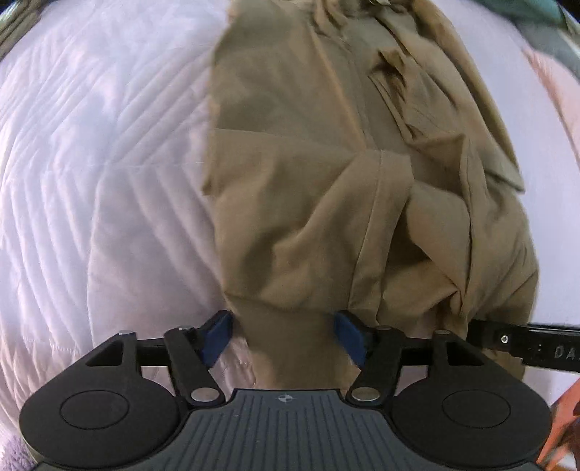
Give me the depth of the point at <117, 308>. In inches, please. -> 5.5 inches
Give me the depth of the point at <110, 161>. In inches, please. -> 6.0 inches
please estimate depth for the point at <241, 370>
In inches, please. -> 5.8 inches
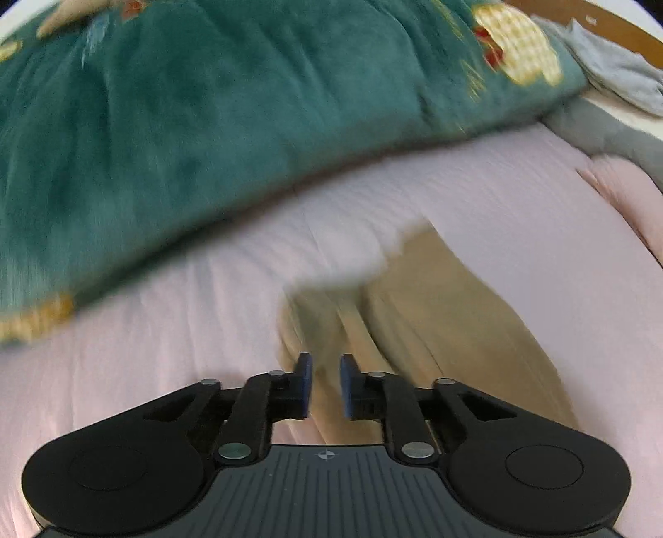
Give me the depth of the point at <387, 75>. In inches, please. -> 11.2 inches
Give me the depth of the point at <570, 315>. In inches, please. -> 10.3 inches
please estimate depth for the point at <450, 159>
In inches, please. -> 15.7 inches
